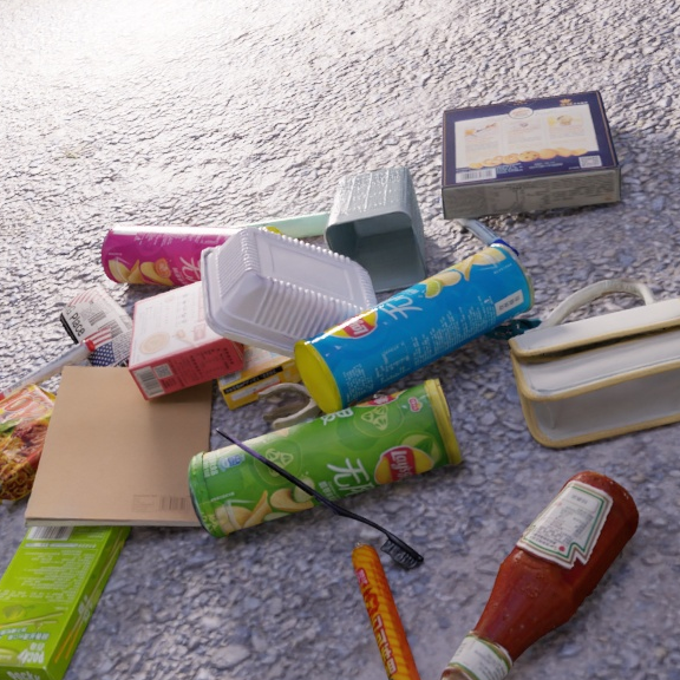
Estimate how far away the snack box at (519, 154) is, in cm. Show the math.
Edge pixels: (441, 169), (615, 147)
Actual size across the view ≈ 19.0 cm
Size in pixels = √((615 - 441)² + (169 - 147)²) = 175 px
Focal length ≈ 1080 px
Depth = focal length × actual size / size in pixels = 1080 × 19.0 / 175 = 117.3 cm
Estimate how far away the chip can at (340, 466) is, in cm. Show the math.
Edge pixels: (192, 501), (452, 421)
Actual size across the view ≈ 22.1 cm
Size in pixels = √((452 - 192)² + (501 - 421)²) = 272 px
Depth = focal length × actual size / size in pixels = 1080 × 22.1 / 272 = 87.8 cm
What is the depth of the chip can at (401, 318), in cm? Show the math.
Edge pixels: (304, 383), (525, 271)
Actual size across the view ≈ 21.7 cm
Size in pixels = √((525 - 304)² + (383 - 271)²) = 248 px
Depth = focal length × actual size / size in pixels = 1080 × 21.7 / 248 = 94.5 cm
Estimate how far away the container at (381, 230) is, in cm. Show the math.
Edge pixels: (379, 169), (378, 294)
Actual size across the view ≈ 12.9 cm
Size in pixels = √((379 - 378)² + (294 - 169)²) = 125 px
Depth = focal length × actual size / size in pixels = 1080 × 12.9 / 125 = 111.5 cm
